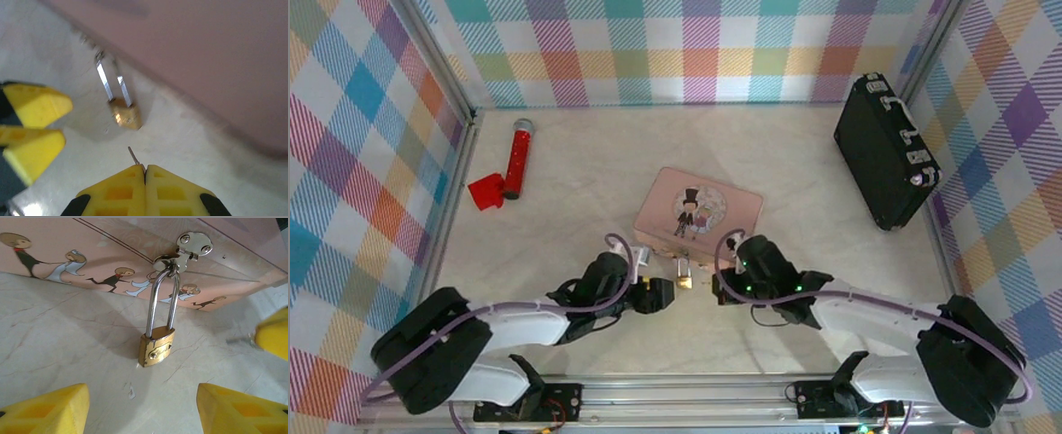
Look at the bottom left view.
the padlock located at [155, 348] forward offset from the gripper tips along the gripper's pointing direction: 4.1 cm
